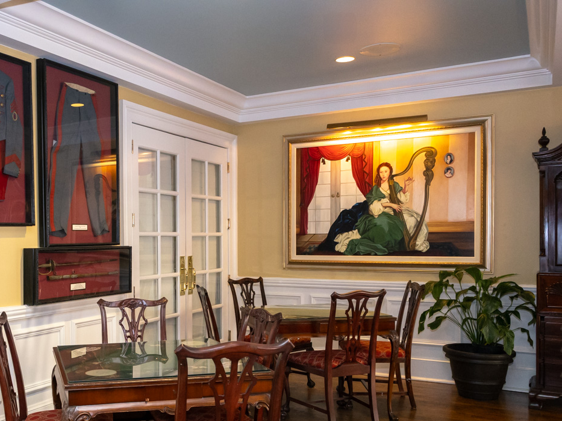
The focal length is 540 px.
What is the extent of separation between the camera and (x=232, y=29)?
13.2ft

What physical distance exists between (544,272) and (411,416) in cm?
158

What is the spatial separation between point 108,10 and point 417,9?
209 centimetres

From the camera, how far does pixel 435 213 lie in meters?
5.27

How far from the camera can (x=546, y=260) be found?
4.52 metres

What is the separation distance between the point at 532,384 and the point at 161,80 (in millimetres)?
4038

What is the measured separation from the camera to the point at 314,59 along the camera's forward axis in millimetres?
4747

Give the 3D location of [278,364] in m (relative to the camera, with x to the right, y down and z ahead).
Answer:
(-0.01, 0.60, 2.14)

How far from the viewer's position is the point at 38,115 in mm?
3720

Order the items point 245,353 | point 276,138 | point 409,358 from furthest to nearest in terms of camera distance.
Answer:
point 276,138, point 409,358, point 245,353

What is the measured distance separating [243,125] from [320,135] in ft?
3.22

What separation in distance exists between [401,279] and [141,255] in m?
2.50

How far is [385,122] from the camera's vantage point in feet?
17.8

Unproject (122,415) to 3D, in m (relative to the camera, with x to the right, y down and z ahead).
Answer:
(-0.87, 1.13, 2.96)

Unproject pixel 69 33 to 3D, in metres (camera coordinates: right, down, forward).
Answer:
(-1.50, -1.26, 3.79)

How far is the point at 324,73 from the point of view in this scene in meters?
5.15

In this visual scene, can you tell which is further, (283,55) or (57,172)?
(283,55)

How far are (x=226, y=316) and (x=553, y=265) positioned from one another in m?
3.23

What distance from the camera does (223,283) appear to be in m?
5.99

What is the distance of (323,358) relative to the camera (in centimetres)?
393

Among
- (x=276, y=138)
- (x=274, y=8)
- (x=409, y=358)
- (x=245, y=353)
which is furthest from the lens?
(x=276, y=138)

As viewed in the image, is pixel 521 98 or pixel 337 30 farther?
pixel 521 98
